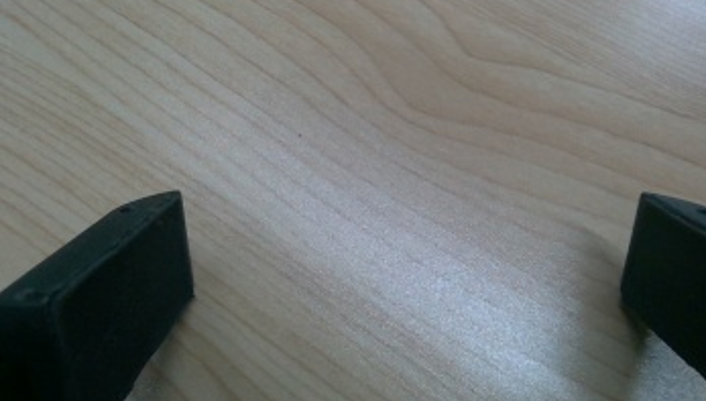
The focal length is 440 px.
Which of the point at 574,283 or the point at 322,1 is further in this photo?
the point at 322,1

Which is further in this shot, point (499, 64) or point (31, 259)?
point (499, 64)

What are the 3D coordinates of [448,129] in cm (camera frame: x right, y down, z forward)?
(2.5, -1.8, 11.3)

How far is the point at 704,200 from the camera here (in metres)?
0.103

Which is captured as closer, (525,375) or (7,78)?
(525,375)

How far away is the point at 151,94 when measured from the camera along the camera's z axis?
0.393 ft

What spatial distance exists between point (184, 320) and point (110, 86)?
0.070 metres

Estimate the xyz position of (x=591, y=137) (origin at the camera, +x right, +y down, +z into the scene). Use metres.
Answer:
(0.061, -0.016, 0.111)

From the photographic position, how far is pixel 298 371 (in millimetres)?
90

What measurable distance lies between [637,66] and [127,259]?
0.134 metres

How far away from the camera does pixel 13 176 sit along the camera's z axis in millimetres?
111

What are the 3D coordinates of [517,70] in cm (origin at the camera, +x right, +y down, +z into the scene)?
(4.6, -3.6, 12.0)

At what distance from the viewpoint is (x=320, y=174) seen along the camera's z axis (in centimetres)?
10.9

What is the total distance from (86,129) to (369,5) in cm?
8.6

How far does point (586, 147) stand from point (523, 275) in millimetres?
39

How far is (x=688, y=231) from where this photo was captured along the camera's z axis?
0.068 m

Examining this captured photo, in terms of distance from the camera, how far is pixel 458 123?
0.374 feet

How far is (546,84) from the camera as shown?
11.8 cm

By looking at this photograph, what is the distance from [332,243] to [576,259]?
0.182 ft

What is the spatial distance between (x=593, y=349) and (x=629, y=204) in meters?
0.036

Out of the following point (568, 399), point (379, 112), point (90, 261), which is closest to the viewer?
point (90, 261)

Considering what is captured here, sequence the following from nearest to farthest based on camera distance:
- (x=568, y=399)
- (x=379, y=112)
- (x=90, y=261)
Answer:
(x=90, y=261) < (x=568, y=399) < (x=379, y=112)

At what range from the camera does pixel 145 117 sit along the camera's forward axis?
4.60 inches
